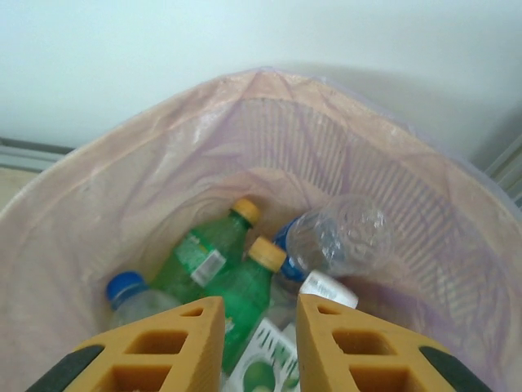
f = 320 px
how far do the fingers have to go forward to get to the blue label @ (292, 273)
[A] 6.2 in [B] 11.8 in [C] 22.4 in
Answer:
[A] 6.2 in
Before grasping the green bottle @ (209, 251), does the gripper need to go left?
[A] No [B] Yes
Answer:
[B] Yes
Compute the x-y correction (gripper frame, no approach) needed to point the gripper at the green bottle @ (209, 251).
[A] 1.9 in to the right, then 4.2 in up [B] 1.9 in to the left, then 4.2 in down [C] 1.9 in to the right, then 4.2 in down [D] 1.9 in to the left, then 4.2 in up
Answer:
[B] 1.9 in to the left, then 4.2 in down
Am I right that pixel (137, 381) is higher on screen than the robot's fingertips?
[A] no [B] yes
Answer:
[A] no
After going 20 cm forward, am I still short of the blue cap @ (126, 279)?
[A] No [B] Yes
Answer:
[A] No
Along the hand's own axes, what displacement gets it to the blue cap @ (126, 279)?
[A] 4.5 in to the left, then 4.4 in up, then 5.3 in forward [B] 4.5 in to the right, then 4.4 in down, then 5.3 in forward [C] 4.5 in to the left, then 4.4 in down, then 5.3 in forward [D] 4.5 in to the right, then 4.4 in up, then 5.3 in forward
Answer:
[C] 4.5 in to the left, then 4.4 in down, then 5.3 in forward
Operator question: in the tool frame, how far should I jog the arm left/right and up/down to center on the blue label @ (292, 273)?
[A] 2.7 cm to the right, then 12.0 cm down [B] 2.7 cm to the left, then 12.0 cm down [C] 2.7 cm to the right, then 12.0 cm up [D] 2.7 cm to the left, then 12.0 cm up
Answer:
[A] 2.7 cm to the right, then 12.0 cm down
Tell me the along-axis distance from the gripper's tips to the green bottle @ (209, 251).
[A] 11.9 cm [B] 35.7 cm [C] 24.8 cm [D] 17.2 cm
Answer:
[D] 17.2 cm
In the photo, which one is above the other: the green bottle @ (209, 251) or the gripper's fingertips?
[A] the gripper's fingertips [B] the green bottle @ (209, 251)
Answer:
[B] the green bottle @ (209, 251)
